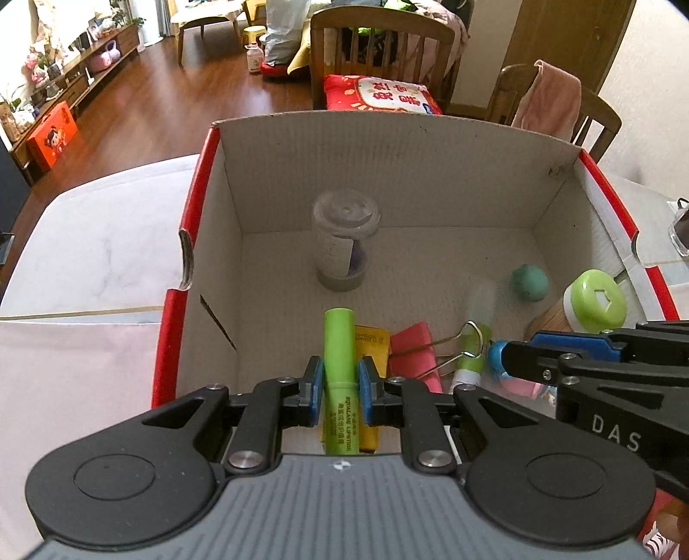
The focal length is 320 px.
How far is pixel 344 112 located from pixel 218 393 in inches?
6.40

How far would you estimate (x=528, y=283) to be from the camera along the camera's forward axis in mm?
227

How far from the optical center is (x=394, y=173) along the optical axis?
0.212 m

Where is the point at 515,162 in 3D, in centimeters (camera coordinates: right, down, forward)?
(13.2, -9.6, 20.6)

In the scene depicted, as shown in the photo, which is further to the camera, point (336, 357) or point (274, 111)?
point (274, 111)

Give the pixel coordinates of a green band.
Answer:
(476, 331)

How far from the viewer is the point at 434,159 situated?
0.204m

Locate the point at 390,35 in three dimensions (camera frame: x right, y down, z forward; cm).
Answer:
(22.5, -114.2, 111.6)

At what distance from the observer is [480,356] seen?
0.191 metres

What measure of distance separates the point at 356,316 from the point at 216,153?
13.9 cm

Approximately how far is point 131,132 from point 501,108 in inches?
81.34

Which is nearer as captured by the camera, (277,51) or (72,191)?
(72,191)

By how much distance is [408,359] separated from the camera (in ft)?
0.633

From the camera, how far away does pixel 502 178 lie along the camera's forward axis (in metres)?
0.220

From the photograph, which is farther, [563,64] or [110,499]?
[563,64]

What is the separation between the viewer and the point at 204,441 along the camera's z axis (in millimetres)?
71

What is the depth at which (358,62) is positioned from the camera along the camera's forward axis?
1276 mm

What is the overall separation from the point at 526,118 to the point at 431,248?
687 millimetres

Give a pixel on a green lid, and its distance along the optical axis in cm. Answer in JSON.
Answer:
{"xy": [594, 301], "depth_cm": 14.8}
